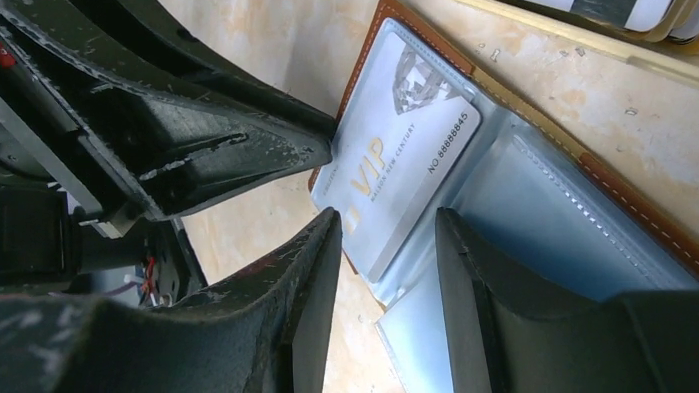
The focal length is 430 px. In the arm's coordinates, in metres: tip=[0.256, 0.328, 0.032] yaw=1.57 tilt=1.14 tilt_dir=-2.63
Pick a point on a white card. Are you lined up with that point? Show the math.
White card: pixel (409, 122)
Going straight down, the gripper lands at: (407, 214)
Gap right in the picture ≈ 0.002 m
Gap up in the picture ≈ 0.032 m
Picture right, in the arm's axes = (cos(yaw), sin(yaw)) = (cos(1.57), sin(1.57)) = (0.001, 1.000)
Picture up, in the arm's axes = (-sin(yaw), cos(yaw)) = (-1.000, 0.001)
Move = gap right × picture right + gap up × picture up = 0.002 × (0.001, 1.000) + 0.032 × (-1.000, 0.001) = (-0.032, 0.002) m
Target = tip + move = (0.256, 0.328) + (-0.032, 0.002) = (0.224, 0.330) m
Distance to move = √((-0.032)² + 0.002²) = 0.032 m
Lined up (within 0.02 m)? 0.032 ≥ 0.02, so no
